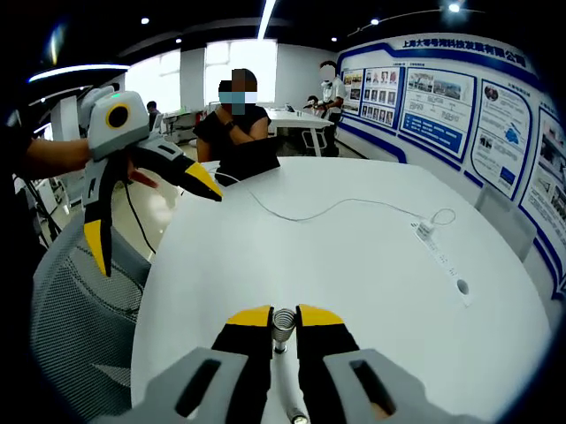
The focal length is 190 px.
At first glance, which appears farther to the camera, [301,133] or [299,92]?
[299,92]

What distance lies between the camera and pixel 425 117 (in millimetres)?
1610

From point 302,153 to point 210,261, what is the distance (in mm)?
2417

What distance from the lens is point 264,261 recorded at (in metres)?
0.30

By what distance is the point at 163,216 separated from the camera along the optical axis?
1.61m

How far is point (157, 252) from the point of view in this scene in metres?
0.30

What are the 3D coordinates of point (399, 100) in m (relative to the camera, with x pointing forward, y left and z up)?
(1.963, -1.668, 1.751)

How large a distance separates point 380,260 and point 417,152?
246.2cm

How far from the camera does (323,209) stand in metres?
0.43

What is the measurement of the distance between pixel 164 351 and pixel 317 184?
537mm

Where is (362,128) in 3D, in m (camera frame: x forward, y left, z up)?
(3.083, -1.461, 1.739)

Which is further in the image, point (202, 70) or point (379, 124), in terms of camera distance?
point (202, 70)

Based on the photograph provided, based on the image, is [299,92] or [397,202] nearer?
[397,202]

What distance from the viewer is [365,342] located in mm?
191

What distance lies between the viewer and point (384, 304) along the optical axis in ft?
0.78

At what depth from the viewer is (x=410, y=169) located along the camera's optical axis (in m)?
0.79

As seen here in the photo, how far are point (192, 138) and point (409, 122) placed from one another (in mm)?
4461
